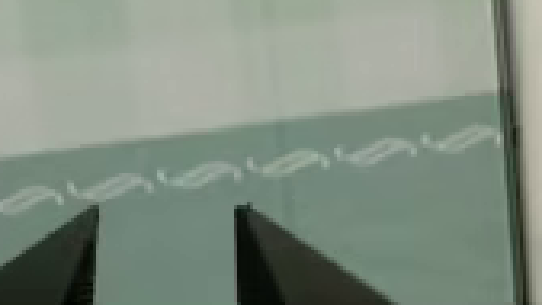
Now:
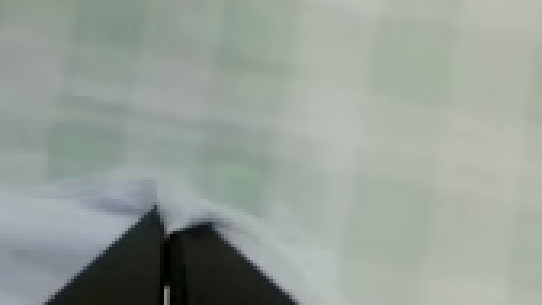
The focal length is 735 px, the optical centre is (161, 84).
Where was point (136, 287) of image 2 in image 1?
on the gripper
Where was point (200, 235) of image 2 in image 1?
on the gripper
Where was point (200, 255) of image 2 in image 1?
on the gripper
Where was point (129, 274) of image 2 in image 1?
on the gripper
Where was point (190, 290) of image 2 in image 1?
on the gripper
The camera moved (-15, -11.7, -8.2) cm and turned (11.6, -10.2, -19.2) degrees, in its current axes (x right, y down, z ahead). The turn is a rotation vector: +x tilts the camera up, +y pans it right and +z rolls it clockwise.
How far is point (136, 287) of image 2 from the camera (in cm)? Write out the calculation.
Same point in image 1: it moves with the camera, so can't triangulate
Depth ~ 14.2 cm
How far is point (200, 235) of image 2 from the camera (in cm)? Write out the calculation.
Same point in image 1: it moves with the camera, so can't triangulate
Depth ~ 17.3 cm
